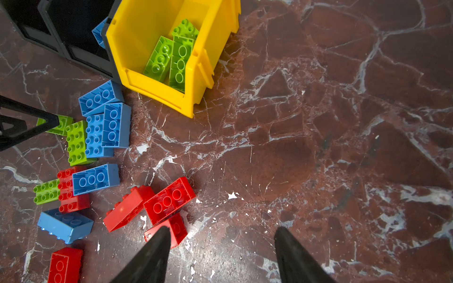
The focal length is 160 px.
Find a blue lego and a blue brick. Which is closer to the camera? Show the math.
Blue lego: at (106, 93), depth ~ 25.9 cm
Blue brick: at (69, 226), depth ~ 22.9 cm
Depths: 22.9 < 25.9
Closer to the camera: blue brick
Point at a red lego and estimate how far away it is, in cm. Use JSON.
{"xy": [126, 209], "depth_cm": 21.5}
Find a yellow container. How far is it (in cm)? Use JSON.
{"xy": [144, 20], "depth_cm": 22.1}
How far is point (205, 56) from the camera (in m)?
0.18
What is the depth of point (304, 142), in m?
0.21
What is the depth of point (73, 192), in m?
0.25
